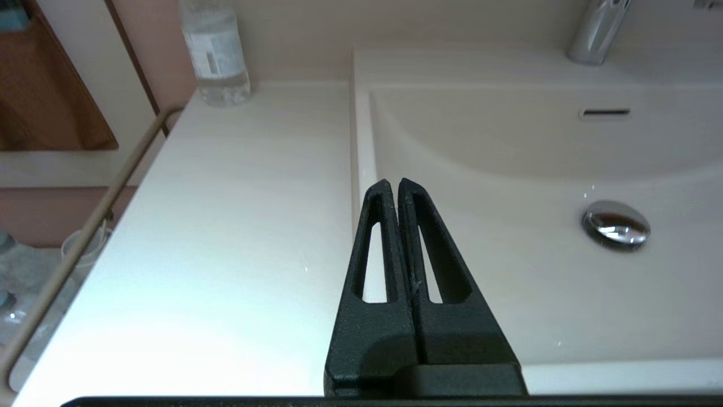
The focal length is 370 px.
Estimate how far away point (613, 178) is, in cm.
48.3
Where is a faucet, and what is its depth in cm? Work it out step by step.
Location: (603, 16)
Edges: (581, 21), (614, 36)
Size in the image = √((614 − 581)² + (36 − 21)²) = 36 px
Physical size ≈ 4.4 cm
Depth = focal length × physical size ÷ size in the image = 370 × 4.4 ÷ 36 = 45.2 cm
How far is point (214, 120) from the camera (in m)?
0.489
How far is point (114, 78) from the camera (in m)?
0.568
